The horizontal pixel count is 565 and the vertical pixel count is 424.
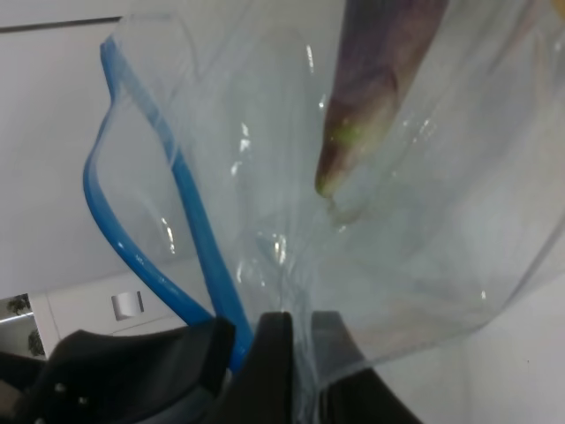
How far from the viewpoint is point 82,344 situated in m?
0.098

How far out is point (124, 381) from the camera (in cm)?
10.7

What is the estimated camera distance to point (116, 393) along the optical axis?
0.334 feet

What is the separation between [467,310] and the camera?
0.279 meters

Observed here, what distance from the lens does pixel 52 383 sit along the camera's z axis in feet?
0.283

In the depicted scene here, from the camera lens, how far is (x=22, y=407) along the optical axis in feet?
0.265

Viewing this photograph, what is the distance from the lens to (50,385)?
0.086m

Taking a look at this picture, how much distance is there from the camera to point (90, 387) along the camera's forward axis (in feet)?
0.293
